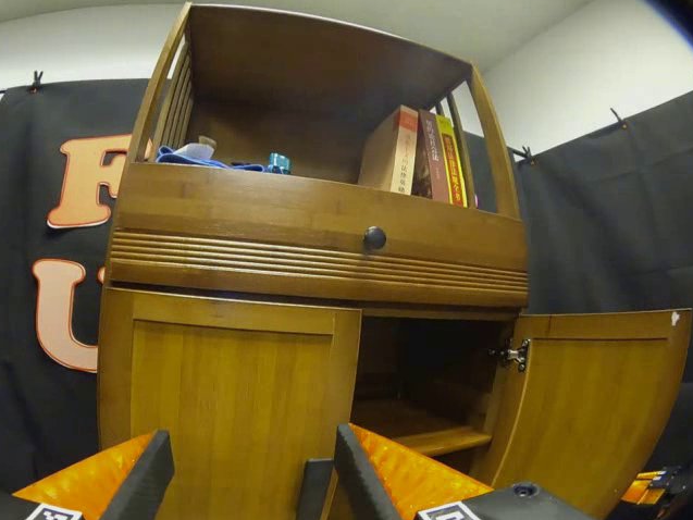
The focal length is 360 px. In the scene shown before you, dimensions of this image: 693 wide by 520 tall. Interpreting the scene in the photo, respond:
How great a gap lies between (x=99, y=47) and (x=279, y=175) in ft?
4.37

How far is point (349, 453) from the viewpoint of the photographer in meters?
0.13

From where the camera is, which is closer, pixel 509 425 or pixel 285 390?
pixel 285 390

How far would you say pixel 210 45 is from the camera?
0.55 meters

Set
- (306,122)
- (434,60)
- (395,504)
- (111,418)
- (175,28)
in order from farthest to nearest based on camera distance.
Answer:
(306,122), (434,60), (175,28), (111,418), (395,504)

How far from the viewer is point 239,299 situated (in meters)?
0.33

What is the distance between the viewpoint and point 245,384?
0.32 meters

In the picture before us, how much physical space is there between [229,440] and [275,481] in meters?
0.09

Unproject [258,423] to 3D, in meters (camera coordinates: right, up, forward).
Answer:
(-0.083, -0.196, 0.321)

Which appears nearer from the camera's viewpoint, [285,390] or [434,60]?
[285,390]

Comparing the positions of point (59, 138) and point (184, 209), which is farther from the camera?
point (59, 138)

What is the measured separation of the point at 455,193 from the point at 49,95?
3.970 feet

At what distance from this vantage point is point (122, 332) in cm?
27.7

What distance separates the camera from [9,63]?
0.67 m

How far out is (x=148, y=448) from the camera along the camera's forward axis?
0.11 metres

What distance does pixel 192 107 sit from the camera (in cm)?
68.5

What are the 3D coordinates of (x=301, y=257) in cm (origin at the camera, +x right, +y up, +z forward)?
(-4.5, 0.3, 35.5)

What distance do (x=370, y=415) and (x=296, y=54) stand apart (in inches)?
31.93

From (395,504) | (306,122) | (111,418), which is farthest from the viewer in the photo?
(306,122)

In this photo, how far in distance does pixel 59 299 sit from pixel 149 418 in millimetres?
592

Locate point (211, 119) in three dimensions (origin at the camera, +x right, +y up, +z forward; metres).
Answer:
(-0.295, 0.385, 0.715)

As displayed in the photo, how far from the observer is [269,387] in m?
0.33

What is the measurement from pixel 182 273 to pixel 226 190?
11.1cm
